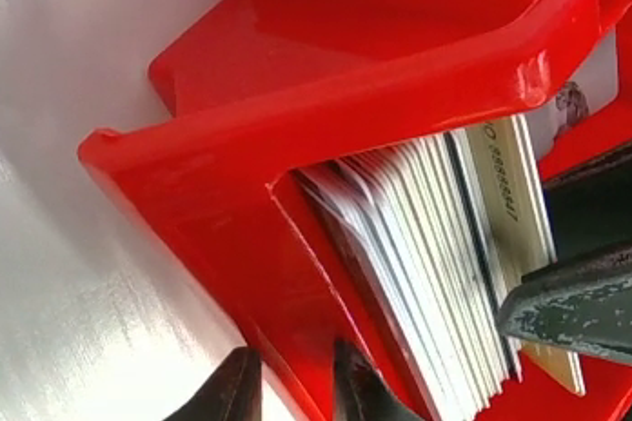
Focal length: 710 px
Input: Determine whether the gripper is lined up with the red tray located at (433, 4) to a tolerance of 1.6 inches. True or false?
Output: False
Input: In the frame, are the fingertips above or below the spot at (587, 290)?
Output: Below
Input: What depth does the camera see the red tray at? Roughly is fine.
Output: 4 inches
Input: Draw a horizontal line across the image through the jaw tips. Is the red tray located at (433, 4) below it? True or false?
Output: False
